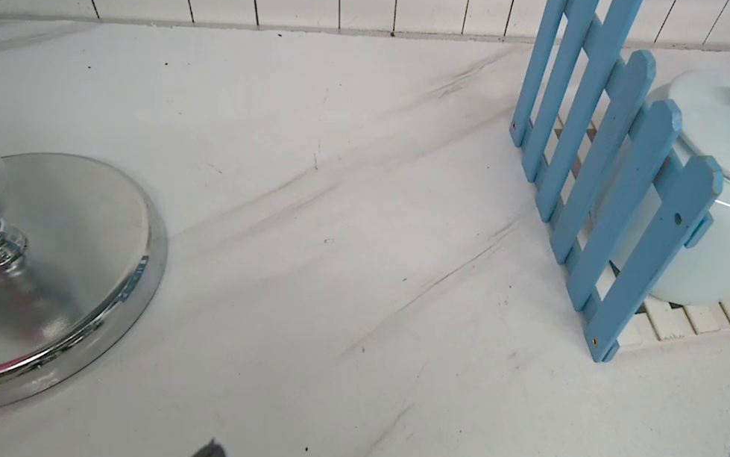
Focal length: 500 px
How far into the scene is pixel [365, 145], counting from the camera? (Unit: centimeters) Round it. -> 40 cm
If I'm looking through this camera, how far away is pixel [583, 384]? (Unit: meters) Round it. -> 0.30 m
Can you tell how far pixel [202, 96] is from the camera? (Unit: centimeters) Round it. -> 43 cm
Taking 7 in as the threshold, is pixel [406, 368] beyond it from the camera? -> yes
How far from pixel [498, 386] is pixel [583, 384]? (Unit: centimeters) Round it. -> 6 cm
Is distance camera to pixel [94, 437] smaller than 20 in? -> yes
